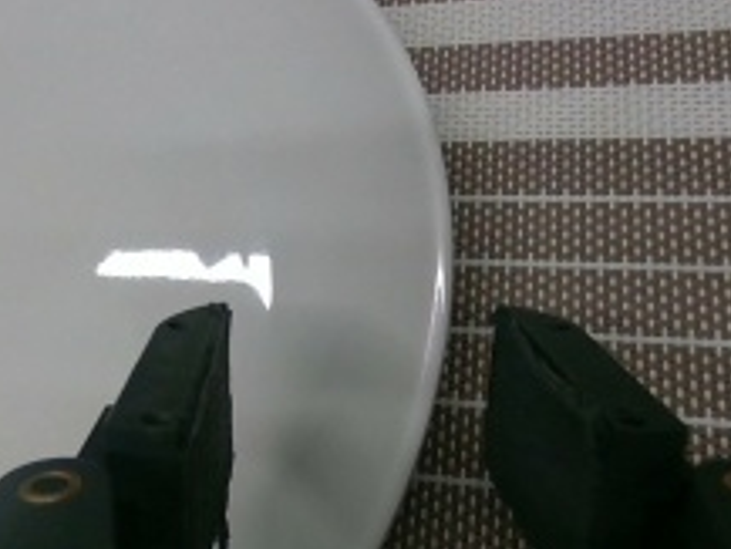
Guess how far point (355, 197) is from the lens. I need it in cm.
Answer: 12.9cm
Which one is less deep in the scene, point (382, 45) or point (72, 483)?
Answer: point (72, 483)
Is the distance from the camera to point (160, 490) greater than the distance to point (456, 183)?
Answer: no
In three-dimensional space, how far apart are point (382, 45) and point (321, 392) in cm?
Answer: 6.1cm
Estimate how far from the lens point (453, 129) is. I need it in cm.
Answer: 14.3cm
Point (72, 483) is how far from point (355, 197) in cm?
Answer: 7.7cm
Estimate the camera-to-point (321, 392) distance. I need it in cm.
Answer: 12.4cm
